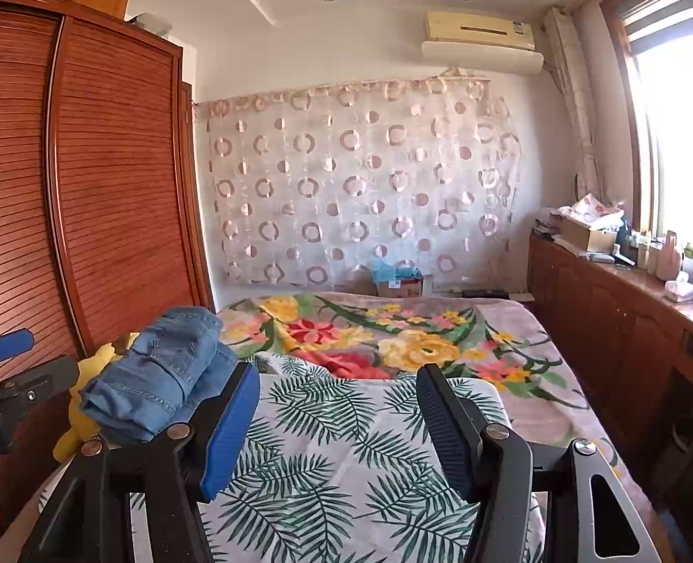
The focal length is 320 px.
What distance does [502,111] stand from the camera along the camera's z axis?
5.597ft

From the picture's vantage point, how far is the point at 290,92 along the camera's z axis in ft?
6.075

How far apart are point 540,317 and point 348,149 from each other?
5.470 ft

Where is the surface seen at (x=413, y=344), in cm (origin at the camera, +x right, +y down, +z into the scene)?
(24.6, 22.8, 113.2)

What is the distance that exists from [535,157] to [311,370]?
1.978 meters

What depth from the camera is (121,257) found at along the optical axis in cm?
89.0

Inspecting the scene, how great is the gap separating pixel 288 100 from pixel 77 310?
5.909 feet

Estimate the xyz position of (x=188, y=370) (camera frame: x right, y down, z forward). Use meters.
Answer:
(-0.236, 0.133, 0.426)

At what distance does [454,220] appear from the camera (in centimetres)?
196.9

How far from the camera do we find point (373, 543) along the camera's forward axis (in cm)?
25.1

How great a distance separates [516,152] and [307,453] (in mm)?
2121

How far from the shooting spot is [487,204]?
1.894 m

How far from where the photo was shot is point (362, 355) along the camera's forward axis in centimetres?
108.7

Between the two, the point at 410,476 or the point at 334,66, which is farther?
the point at 334,66

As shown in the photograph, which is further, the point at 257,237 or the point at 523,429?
the point at 257,237

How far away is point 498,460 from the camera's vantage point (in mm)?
68

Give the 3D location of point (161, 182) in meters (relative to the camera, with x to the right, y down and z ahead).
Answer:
(-0.740, -0.403, 1.082)

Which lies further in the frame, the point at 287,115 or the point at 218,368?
the point at 287,115

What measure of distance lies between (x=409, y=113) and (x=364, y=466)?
6.512ft

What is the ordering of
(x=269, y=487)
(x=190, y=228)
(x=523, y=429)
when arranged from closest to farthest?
(x=269, y=487), (x=523, y=429), (x=190, y=228)

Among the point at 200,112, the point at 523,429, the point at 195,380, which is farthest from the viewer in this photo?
the point at 200,112

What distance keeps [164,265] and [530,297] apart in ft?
7.113

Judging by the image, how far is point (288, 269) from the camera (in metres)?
2.215
